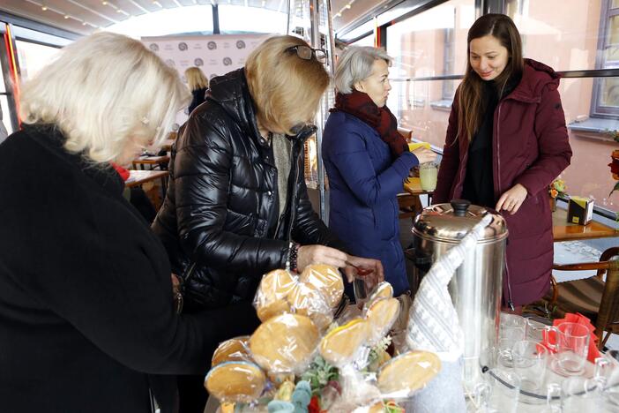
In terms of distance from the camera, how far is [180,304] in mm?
1030

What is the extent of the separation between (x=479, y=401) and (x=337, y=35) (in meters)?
14.4

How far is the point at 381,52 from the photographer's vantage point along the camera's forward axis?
6.40ft

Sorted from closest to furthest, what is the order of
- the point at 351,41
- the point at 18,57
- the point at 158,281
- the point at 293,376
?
the point at 293,376, the point at 158,281, the point at 18,57, the point at 351,41

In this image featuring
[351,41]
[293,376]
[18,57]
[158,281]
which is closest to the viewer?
[293,376]

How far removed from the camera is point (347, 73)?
195cm

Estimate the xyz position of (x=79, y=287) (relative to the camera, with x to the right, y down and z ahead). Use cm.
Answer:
(-36, 12, 71)

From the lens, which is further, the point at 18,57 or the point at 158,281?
the point at 18,57

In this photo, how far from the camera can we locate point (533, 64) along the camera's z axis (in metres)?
1.68

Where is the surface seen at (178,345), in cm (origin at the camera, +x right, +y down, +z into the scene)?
(-23, 25, 81)

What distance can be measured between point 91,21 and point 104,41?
12202 mm

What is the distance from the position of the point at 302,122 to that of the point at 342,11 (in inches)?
387

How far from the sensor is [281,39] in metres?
1.24

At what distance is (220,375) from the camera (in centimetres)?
67

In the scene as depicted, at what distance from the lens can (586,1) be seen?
3.38 metres

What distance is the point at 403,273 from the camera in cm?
218

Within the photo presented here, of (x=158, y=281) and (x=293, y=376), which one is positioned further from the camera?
(x=158, y=281)

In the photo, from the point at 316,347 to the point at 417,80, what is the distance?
820 centimetres

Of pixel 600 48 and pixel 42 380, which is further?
pixel 600 48

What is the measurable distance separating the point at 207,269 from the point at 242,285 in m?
0.11

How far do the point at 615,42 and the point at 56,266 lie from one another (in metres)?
3.58

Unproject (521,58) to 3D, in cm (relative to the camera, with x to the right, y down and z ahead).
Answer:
(78, -54, 168)

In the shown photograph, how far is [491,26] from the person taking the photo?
5.42 feet
